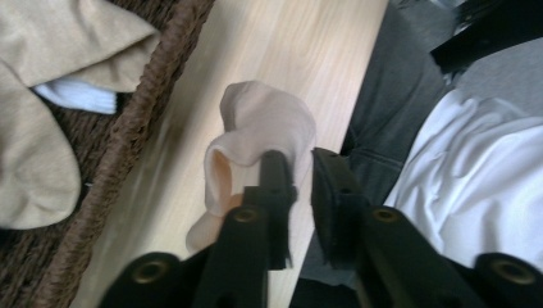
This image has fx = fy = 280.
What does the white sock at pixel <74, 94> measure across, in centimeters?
Probably around 2.0 cm.
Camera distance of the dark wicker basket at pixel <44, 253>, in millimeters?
Roughly 191 mm from the viewpoint.
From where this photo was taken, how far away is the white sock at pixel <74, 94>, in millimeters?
The depth is 189 mm.
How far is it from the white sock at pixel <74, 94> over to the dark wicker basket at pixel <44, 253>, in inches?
That's roughly 4.4 in.
